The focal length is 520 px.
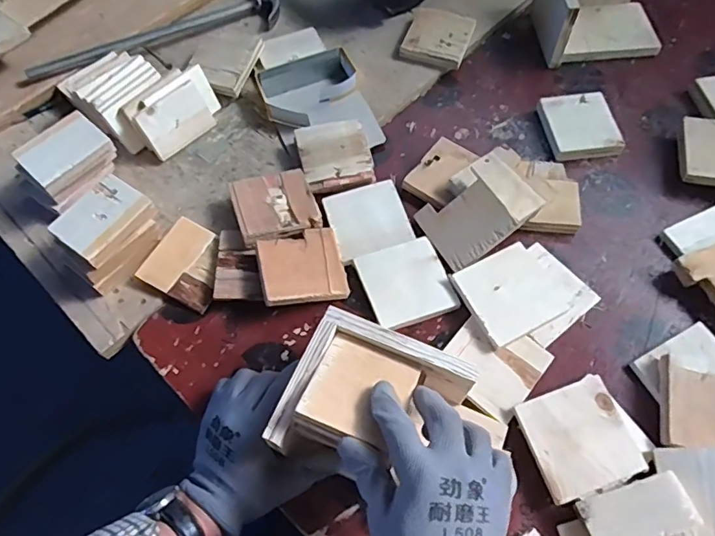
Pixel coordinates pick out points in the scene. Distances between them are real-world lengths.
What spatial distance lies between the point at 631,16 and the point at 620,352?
0.50 m

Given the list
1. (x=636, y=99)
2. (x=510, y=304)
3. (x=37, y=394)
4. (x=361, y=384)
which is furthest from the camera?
(x=37, y=394)

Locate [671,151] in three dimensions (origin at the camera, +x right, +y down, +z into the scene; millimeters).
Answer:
(393, -146, 654)

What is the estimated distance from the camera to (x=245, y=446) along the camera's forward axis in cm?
43.9

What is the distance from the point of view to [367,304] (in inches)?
22.32

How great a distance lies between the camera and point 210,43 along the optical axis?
2.308 feet

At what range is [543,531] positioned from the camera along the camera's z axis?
46.0cm

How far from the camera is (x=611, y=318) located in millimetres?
552

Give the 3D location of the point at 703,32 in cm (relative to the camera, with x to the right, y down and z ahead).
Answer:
(49.3, -33.6, 74.7)

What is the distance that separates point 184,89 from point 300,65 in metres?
0.17

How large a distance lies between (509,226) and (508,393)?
0.17 meters

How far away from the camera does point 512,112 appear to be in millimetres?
690

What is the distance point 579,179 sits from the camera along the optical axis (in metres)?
0.64

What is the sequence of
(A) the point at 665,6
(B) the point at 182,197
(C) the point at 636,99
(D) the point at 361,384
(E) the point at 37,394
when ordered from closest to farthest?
(D) the point at 361,384, (B) the point at 182,197, (C) the point at 636,99, (A) the point at 665,6, (E) the point at 37,394

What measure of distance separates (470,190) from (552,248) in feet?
0.40

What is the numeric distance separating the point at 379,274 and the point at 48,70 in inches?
20.49

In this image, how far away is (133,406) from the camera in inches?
46.20

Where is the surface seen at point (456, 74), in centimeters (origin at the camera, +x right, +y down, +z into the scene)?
(13.9, -27.3, 73.0)

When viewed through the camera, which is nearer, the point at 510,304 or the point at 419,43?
the point at 510,304

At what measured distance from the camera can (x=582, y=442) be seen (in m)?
0.48

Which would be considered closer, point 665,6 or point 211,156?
point 211,156

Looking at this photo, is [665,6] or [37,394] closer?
[665,6]

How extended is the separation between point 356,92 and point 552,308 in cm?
38.0
